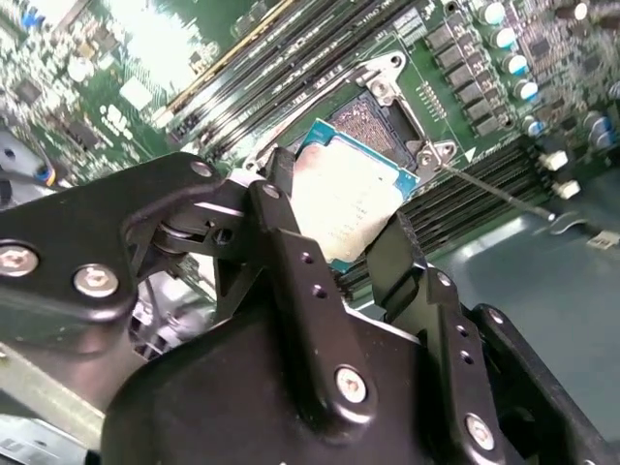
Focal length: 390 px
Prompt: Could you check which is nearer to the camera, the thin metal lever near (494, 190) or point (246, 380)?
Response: Point (246, 380).

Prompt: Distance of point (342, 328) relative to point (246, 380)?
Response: 2.1 cm.

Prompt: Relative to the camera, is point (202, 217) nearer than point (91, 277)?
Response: Nope.

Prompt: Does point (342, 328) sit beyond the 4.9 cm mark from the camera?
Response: Yep.

